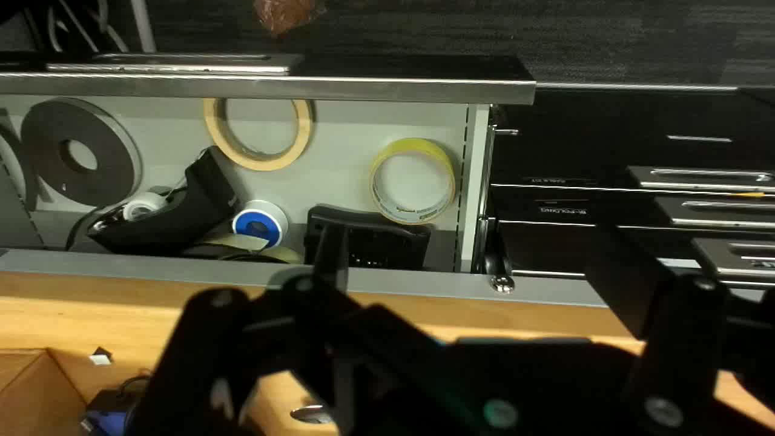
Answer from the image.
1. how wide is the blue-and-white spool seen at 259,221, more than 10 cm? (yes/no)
no
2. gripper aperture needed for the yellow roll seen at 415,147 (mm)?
89 mm
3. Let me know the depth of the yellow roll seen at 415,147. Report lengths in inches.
16.8 in
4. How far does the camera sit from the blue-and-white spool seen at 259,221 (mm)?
502 mm
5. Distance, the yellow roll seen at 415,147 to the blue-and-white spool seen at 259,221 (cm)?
20.1 cm
